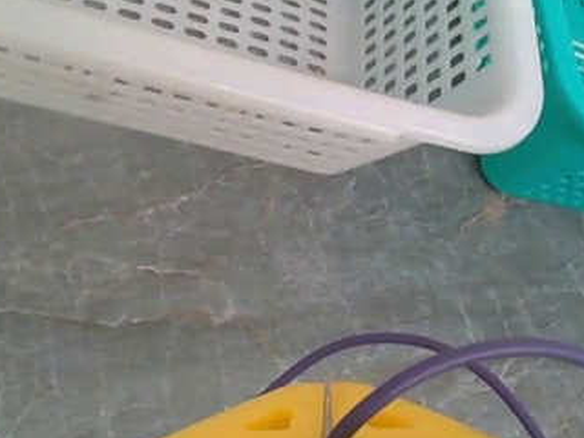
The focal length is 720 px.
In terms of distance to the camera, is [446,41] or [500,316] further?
[500,316]

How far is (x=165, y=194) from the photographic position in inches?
12.06

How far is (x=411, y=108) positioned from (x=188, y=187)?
0.118 meters

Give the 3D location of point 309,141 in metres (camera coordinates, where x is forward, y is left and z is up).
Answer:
(0.283, -0.007, 0.031)

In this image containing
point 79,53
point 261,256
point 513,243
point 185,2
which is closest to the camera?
point 79,53

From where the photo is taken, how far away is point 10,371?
0.258 metres

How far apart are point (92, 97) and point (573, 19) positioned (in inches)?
13.29

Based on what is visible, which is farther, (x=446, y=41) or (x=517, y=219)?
(x=517, y=219)

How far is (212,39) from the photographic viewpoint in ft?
1.118

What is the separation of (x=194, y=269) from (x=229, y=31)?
122mm

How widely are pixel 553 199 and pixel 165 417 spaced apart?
0.222 m

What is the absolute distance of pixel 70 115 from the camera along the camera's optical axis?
30.4 cm

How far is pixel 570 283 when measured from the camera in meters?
0.370

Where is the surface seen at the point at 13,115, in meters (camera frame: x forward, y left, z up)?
(0.296, 0.114, 0.043)

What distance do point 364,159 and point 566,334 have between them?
14.3cm

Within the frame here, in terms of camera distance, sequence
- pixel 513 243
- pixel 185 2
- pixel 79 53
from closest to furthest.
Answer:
pixel 79 53
pixel 185 2
pixel 513 243

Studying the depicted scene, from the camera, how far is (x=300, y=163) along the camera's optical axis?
31.7 cm

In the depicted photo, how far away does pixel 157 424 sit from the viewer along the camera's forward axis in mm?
269

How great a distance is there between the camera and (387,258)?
33.4 centimetres

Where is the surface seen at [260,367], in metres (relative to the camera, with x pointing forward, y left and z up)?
(0.291, 0.012, -0.058)

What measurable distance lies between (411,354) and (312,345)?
0.047 meters

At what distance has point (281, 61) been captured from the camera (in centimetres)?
35.9

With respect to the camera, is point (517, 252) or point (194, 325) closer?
point (194, 325)
